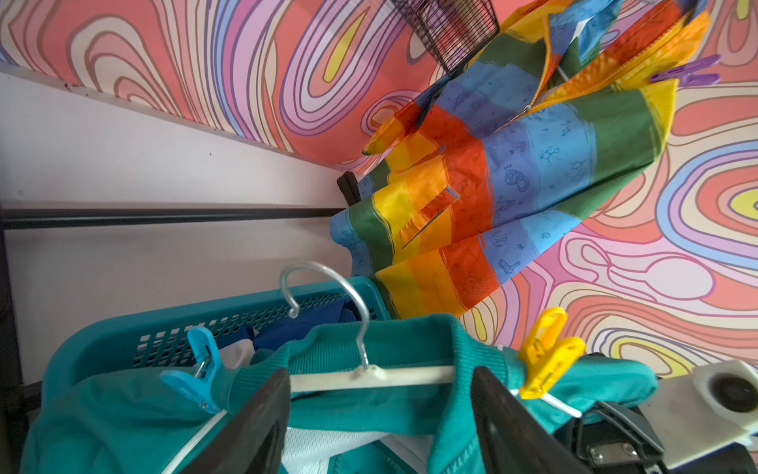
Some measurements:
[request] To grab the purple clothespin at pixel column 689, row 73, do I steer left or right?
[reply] That's right.
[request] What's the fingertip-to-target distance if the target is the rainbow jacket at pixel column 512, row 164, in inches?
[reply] 12.5 inches away.
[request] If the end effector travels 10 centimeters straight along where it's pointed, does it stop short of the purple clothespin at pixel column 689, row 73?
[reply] yep
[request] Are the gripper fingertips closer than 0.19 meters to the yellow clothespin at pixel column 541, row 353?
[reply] yep
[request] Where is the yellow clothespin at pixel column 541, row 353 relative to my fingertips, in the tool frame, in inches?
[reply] You'd move 3.1 inches right, 0.8 inches down and 1.2 inches forward.
